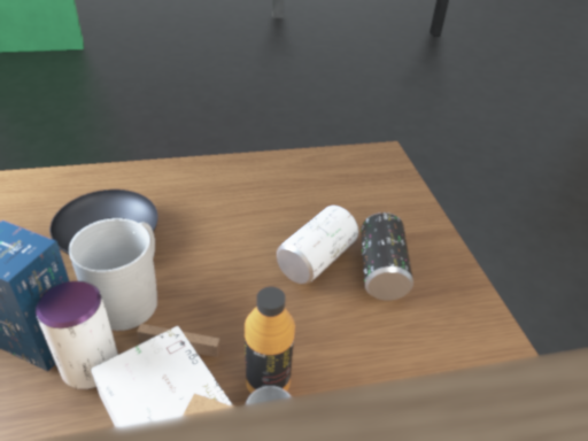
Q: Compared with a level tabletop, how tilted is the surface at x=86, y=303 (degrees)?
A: 1
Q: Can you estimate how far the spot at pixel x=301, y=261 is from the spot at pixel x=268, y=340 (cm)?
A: 19
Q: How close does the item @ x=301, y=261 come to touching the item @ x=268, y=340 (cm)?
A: 12
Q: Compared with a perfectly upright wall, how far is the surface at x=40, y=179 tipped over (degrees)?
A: 90
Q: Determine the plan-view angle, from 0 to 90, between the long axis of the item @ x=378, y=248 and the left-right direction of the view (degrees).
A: 87
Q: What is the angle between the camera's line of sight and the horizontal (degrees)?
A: 41
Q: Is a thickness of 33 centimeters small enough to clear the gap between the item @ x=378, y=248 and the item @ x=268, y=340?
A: no
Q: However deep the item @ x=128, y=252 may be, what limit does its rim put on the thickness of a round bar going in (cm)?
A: 9
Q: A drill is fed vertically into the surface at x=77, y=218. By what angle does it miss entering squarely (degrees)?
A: 36
